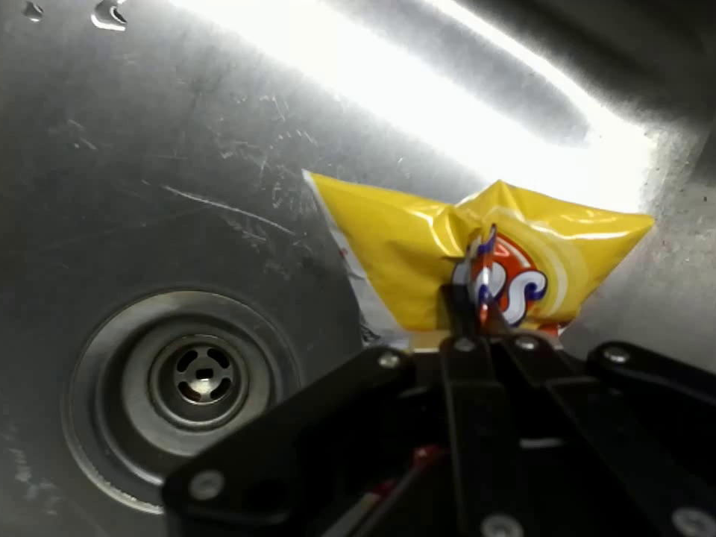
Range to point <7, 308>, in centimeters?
Approximately 25.6 cm.
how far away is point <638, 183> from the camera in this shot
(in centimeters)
The camera is 27.4 cm from point <638, 183>.
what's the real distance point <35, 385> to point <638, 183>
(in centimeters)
That's roughly 31.0 cm.
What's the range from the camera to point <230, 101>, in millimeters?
262 mm from the camera.
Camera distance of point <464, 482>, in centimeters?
7.7 cm or so.
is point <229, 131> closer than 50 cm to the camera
Yes
